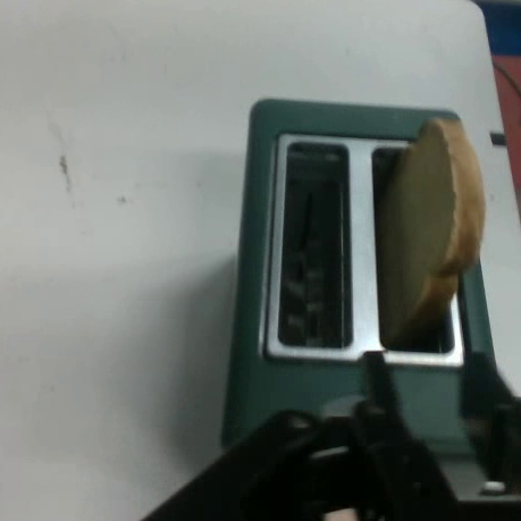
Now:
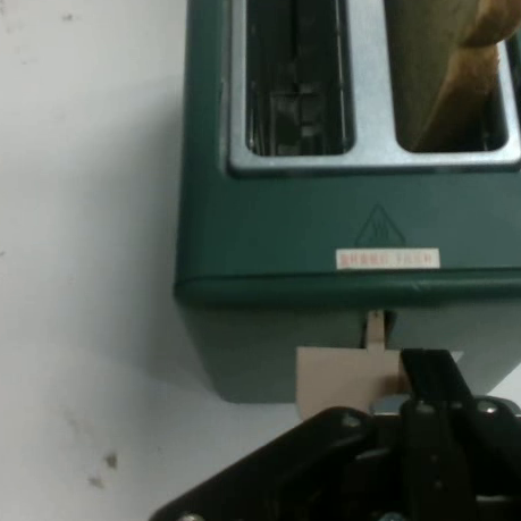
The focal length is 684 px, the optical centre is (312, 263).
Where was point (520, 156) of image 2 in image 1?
[462, 362]
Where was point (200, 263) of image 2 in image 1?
[241, 421]
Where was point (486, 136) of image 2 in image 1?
[440, 342]
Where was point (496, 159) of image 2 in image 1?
[446, 361]
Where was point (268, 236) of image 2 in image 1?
[289, 405]
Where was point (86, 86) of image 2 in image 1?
[133, 255]
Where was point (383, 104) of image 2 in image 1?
[371, 316]
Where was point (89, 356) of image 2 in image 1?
[116, 481]
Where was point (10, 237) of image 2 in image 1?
[60, 375]
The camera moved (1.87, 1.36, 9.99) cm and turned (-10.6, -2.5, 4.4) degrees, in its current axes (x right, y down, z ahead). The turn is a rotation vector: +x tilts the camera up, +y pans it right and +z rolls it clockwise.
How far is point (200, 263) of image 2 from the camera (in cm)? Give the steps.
In image 1: (241, 421)
Lens distortion: small
Corrected for the turn = (241, 421) rotated by (10.6, 2.5, -4.4) degrees = (280, 295)
Shift in x = 280 - 200 = 80 px
Pixels from centre = 280 - 312 = -32 px
Depth = (focal length · move right - pixels from centre · move ahead) / shift = (684 · 1.87 - (-32) · 9.99) / 80 = (1279.08 - (-319.68)) / 80 = 1598.76 / 80 = 20.0 cm
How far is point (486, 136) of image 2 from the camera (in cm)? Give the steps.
In image 1: (440, 342)
Lens distortion: small
Corrected for the turn = (440, 342) rotated by (10.6, 2.5, -4.4) degrees = (472, 204)
Shift in y = 204 - 136 = 68 px
Pixels from centre = 204 - 263 = -59 px
Depth = (focal length · move down - pixels from centre · move ahead) / shift = (684 · 1.36 - (-59) · 9.99) / 68 = (930.24 - (-589.41)) / 68 = 1519.65 / 68 = 22.3 cm
